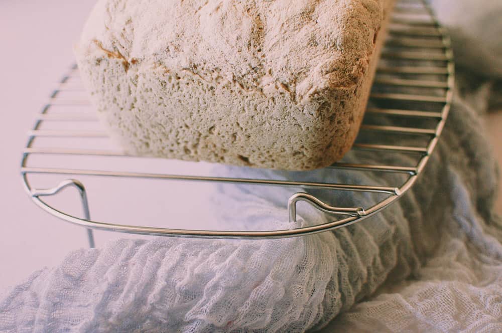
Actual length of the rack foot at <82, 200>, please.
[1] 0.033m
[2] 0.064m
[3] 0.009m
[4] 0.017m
1
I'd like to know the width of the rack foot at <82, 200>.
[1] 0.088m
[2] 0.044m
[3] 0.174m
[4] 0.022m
4
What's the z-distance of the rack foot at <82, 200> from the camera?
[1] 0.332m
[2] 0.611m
1
